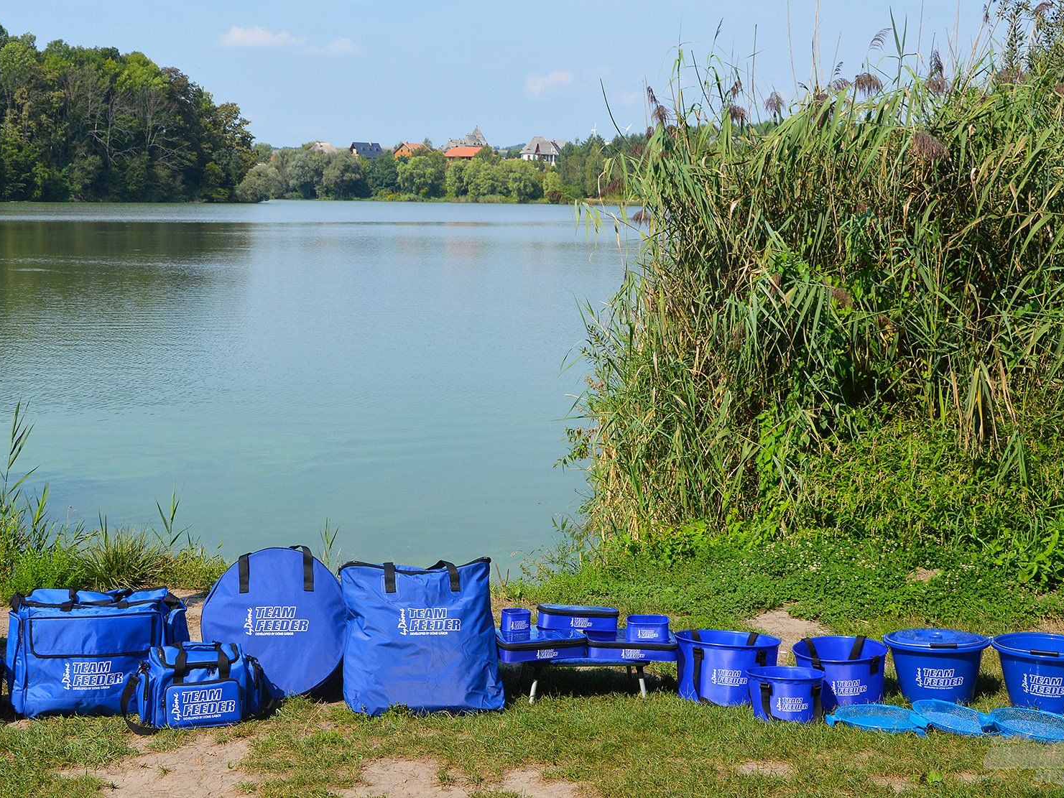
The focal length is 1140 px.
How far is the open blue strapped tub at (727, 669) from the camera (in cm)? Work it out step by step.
Edge pixels: (677, 663), (777, 663)
Physical span ≈ 37.2 cm
Apparent span = 777 - 677 = 100 px
Depth = focal length · physical span / apparent span = 1140 · 37.2 / 100 = 424.1 cm
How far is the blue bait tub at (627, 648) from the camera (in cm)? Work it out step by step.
Edge pixels: (587, 644), (678, 647)
Physical span ≈ 34.5 cm
Apparent span = √((678 - 587)² + (647 - 644)²) = 91 px
Depth = focal length · physical span / apparent span = 1140 · 34.5 / 91 = 432.2 cm
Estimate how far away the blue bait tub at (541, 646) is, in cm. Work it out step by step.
Edge pixels: (496, 646), (587, 639)
Physical span ≈ 34.7 cm
Apparent span = √((587 - 496)² + (646 - 639)²) = 91 px
Depth = focal length · physical span / apparent span = 1140 · 34.7 / 91 = 434.7 cm
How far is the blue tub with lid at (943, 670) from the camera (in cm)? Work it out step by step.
Edge pixels: (882, 640), (989, 640)
Physical span ≈ 39.2 cm
Apparent span = 989 - 882 = 107 px
Depth = focal length · physical span / apparent span = 1140 · 39.2 / 107 = 417.6 cm
